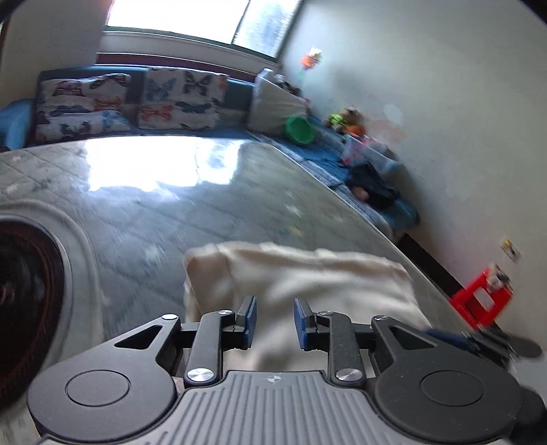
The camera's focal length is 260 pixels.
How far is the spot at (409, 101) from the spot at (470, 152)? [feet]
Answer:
2.2 feet.
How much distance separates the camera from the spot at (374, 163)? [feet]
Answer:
5.9 feet.
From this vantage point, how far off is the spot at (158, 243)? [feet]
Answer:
0.8 feet.
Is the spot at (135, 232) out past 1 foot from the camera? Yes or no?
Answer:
No.
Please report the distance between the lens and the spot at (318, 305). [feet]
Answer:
0.7 feet.
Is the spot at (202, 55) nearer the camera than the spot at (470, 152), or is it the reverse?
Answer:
The spot at (470, 152).
